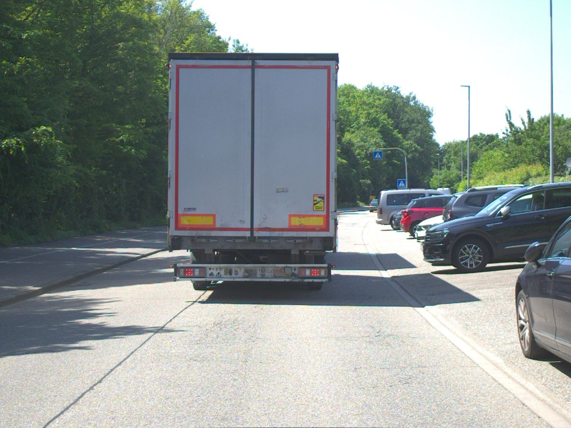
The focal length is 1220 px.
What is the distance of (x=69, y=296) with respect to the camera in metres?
21.3

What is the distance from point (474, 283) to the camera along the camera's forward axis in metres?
21.6

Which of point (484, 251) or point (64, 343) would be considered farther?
point (484, 251)

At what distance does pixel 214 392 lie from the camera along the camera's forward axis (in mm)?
9651

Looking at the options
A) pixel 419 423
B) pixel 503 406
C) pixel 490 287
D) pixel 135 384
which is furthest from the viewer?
pixel 490 287

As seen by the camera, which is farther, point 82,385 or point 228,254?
point 228,254

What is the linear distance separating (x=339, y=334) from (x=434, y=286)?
25.7 ft

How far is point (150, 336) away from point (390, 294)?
7393mm

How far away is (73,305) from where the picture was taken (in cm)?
1937

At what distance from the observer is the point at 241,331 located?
14.4 meters

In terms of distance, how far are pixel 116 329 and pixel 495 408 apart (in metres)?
6.88

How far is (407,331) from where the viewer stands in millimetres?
14680

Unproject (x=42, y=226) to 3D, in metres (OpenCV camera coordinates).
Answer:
(-8.56, 0.45, 43.17)

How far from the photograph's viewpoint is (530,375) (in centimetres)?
1067

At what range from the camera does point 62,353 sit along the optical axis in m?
12.5

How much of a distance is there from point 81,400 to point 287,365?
2470 mm

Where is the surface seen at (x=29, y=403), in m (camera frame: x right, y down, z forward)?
(-1.93, 1.42, 9.22)

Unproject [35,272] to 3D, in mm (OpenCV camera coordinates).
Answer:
(-5262, 1230, 25749)

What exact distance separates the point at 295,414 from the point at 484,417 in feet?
4.44

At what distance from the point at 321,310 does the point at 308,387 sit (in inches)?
280

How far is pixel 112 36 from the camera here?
49936mm

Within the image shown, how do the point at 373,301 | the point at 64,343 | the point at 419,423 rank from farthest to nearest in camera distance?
1. the point at 373,301
2. the point at 64,343
3. the point at 419,423

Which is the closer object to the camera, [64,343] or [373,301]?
[64,343]
